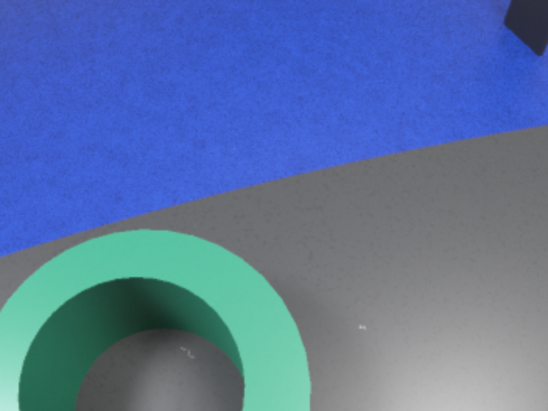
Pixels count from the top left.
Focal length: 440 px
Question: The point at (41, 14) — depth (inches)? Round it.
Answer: About 70 in from the camera.

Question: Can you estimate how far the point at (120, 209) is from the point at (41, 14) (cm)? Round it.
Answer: It comes to 137 cm.

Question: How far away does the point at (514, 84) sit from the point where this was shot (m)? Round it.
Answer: Around 1.43 m.

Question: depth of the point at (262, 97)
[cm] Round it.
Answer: Looks like 132 cm.

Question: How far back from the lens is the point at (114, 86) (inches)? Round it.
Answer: 54 in, roughly.

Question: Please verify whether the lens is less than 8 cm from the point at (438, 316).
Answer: no

